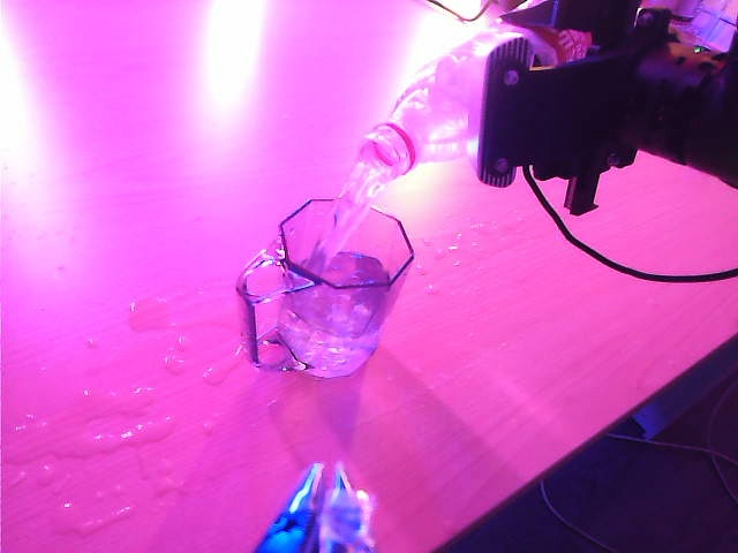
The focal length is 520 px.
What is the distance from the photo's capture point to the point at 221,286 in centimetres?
40.2

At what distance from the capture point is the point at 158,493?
28.9 cm

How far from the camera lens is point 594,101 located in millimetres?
288

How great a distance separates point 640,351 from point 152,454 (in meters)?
0.381

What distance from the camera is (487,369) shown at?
0.398 metres

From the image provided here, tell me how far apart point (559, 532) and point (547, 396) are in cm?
85.9

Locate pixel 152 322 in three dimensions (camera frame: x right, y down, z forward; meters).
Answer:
(-0.158, 0.031, 0.367)

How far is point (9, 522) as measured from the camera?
10.41 inches

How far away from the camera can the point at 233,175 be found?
0.501 m

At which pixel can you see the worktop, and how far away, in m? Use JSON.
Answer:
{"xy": [519, 369], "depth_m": 0.405}

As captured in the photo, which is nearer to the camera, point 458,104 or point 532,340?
point 458,104

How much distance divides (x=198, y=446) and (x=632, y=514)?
3.744ft

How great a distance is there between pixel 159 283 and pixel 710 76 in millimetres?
367

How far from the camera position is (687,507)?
1.183m

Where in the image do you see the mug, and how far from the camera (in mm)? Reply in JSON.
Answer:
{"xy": [334, 294], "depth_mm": 299}

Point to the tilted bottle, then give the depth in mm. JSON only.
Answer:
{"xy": [444, 110], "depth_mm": 298}

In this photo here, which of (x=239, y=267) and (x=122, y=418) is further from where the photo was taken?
(x=239, y=267)

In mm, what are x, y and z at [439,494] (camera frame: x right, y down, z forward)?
(37, 133, 322)

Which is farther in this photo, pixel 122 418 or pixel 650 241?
pixel 650 241

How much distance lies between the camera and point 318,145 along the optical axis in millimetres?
569
